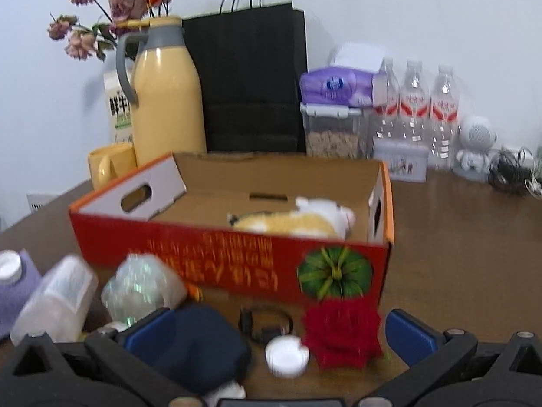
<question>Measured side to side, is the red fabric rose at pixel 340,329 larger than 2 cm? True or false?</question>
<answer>True.</answer>
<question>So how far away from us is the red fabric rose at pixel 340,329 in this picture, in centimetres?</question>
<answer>20.5</answer>
